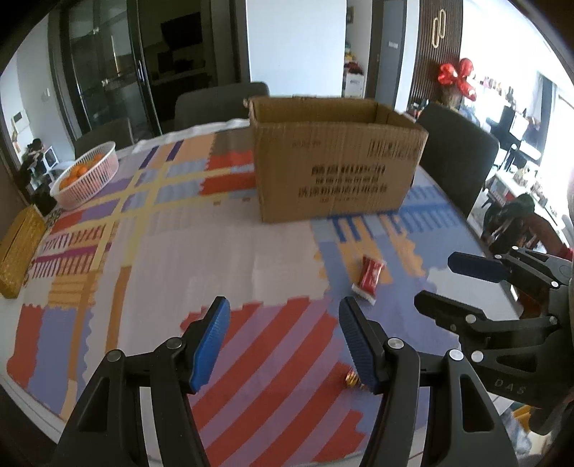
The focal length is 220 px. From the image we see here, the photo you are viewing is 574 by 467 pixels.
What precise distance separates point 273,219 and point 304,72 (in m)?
1.29

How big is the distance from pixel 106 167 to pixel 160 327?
488mm

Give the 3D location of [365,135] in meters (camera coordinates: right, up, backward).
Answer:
(0.094, 0.126, -0.221)

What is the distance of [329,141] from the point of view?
22.6 centimetres

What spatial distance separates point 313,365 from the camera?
201 mm

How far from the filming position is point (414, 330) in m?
0.21

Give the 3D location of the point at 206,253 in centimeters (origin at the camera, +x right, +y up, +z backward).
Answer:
(-10.8, -1.2, -29.3)

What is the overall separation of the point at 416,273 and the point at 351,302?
21.9cm

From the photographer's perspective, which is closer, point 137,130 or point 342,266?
point 342,266

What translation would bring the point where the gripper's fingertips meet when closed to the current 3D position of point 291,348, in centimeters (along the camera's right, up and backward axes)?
(0.7, -7.4, -8.3)

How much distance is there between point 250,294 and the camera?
25.4 centimetres

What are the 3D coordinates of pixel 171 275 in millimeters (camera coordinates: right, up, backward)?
(-153, -42, -270)

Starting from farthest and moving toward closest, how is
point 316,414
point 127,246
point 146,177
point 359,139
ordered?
point 146,177 → point 127,246 → point 359,139 → point 316,414

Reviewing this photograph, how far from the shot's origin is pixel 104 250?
29.8 cm

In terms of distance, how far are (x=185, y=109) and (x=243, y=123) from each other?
0.28 metres

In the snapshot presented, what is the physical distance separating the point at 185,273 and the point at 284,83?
1.35m

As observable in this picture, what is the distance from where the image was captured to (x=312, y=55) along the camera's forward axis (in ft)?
3.21

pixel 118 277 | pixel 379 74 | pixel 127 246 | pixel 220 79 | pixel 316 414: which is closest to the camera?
pixel 316 414

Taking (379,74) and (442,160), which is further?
(379,74)

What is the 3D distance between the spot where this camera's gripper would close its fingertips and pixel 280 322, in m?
0.11

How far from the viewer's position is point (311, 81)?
112.4cm

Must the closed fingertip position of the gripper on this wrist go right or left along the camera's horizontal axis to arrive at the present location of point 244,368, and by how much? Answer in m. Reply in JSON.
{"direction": "left", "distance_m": 0.040}

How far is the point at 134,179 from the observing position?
1.436ft

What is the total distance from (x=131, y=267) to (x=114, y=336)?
0.11 m

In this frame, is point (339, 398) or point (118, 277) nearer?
point (339, 398)

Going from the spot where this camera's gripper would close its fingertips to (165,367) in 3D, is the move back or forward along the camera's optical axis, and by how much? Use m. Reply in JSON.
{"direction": "back", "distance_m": 0.071}

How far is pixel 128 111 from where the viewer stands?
1146 millimetres
